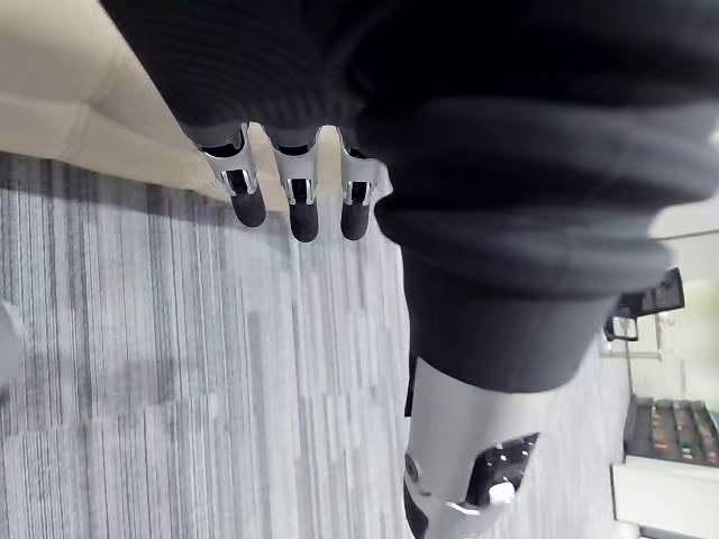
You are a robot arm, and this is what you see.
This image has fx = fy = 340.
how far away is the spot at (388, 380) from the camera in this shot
~1015 millimeters.

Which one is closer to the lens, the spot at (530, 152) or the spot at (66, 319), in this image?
The spot at (530, 152).

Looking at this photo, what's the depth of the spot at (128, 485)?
~531 millimeters.

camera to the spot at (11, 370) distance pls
~451 millimeters.

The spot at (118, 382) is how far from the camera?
~543 millimeters.

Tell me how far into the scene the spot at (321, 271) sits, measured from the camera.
~886 millimeters.

